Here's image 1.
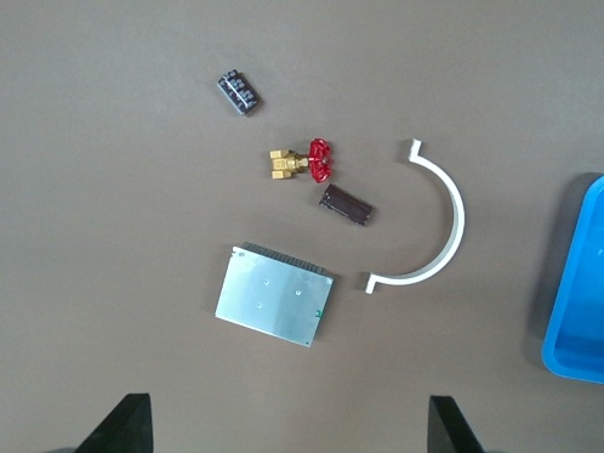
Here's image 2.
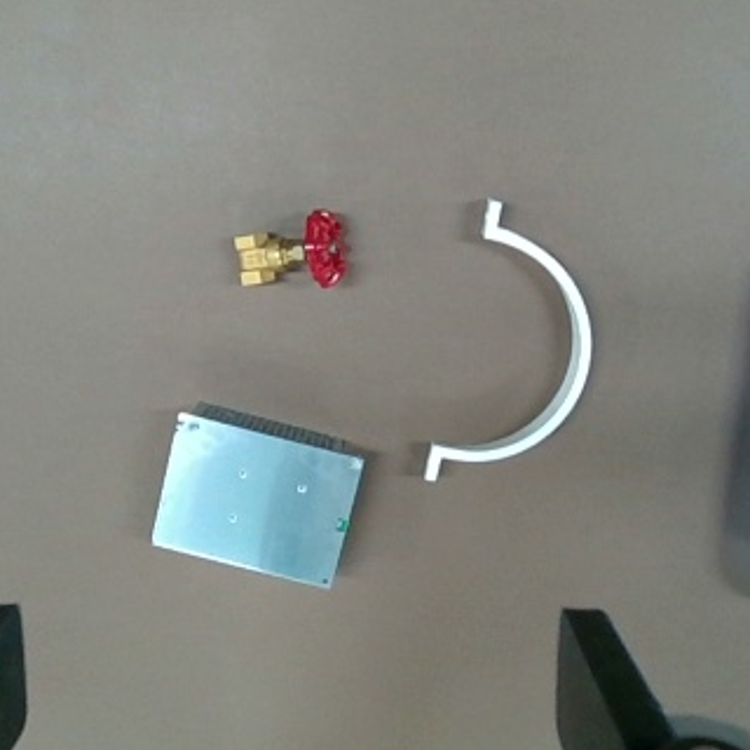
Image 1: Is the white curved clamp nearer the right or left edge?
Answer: right
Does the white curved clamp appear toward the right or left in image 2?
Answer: right
